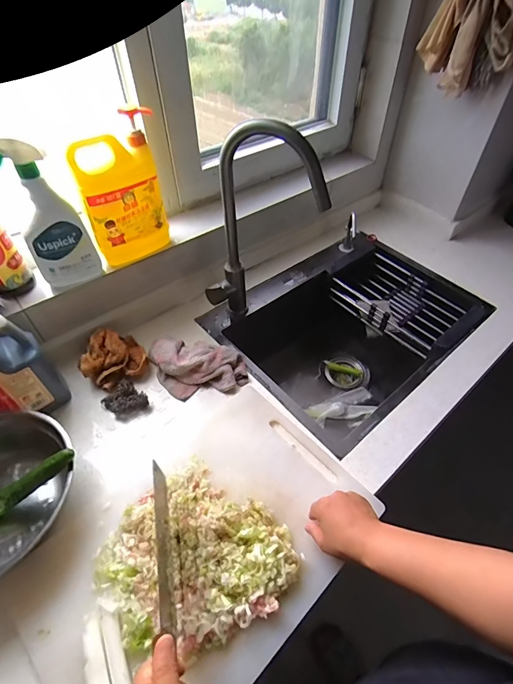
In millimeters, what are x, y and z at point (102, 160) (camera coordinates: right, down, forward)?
(-261, -310, 660)

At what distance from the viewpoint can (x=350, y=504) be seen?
47.5cm

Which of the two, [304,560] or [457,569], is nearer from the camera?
[457,569]

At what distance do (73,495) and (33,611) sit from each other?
15.7 cm

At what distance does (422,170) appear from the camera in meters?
1.099

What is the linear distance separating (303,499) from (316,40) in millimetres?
1189

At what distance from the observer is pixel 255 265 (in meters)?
1.186

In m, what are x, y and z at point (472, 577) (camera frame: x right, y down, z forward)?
(0.215, 0.234, 0.345)

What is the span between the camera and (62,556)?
55.7 centimetres

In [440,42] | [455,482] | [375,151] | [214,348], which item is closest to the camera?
[214,348]

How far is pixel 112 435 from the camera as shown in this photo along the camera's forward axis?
68.9 centimetres

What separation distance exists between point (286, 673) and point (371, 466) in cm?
132.2

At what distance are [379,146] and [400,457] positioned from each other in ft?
3.273

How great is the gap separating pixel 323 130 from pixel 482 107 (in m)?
0.430

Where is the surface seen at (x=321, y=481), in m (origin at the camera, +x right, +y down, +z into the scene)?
(0.112, 0.237, 0.612)

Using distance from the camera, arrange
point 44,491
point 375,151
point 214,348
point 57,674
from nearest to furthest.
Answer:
point 57,674 → point 44,491 → point 214,348 → point 375,151

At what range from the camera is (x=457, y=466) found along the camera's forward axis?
5.104ft

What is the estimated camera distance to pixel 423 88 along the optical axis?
3.141 feet

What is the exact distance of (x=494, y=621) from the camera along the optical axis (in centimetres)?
31.6

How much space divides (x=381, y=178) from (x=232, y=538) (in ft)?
3.966

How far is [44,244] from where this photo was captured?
2.204 feet

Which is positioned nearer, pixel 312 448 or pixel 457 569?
pixel 457 569
